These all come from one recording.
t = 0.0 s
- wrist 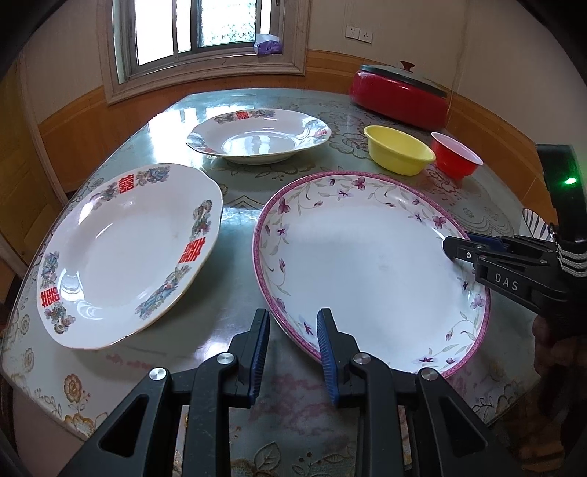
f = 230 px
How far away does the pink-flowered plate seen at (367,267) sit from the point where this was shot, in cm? 17.8
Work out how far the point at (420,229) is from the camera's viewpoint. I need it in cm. 20.9
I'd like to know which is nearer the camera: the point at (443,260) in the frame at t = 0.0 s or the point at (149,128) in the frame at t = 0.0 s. point at (443,260) in the frame at t = 0.0 s
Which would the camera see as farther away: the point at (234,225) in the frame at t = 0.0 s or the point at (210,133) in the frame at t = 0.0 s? point at (210,133) in the frame at t = 0.0 s
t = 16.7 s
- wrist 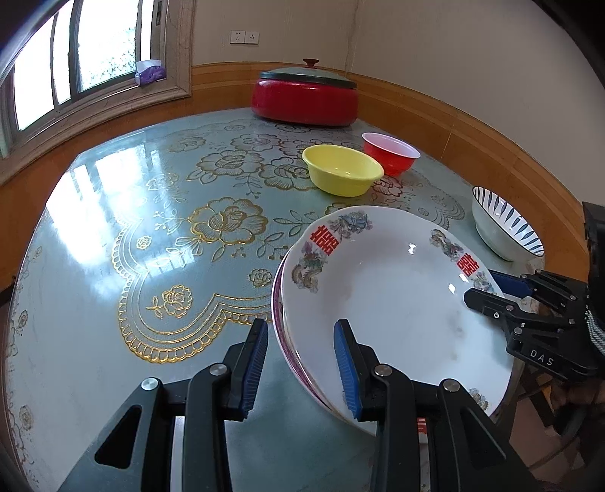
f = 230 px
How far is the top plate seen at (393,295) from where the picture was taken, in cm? 18.0
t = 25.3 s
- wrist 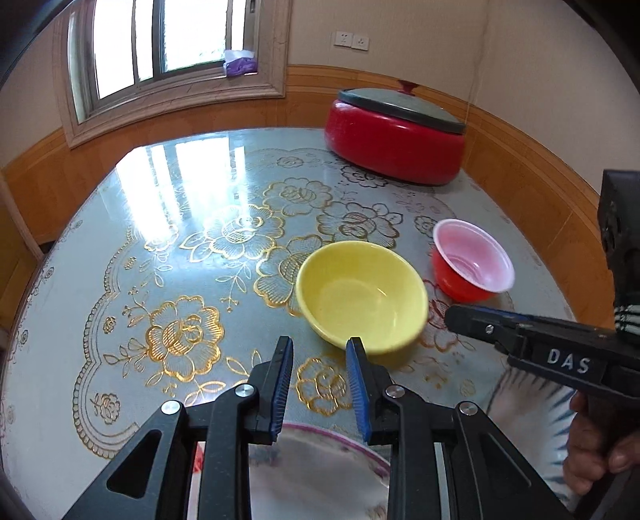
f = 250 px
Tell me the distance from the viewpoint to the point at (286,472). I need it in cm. 11.4
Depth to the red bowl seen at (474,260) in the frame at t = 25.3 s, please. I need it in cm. 28.6
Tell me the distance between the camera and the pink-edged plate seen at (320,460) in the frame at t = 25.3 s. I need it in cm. 11.6
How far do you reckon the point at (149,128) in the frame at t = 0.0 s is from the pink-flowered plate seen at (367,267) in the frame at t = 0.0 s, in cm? 56.4
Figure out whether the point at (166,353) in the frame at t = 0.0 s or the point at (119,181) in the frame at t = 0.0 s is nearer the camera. point at (166,353) in the frame at t = 0.0 s
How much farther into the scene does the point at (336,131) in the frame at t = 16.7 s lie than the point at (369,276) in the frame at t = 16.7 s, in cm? 36.3
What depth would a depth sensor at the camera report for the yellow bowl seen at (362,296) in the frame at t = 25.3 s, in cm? 25.2
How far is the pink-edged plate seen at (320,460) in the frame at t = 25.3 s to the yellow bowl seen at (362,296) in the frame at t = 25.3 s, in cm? 16.8
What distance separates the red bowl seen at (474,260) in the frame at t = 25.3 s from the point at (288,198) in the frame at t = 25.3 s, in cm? 28.9
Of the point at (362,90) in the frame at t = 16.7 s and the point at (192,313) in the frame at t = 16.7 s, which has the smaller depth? point at (192,313) in the frame at t = 16.7 s
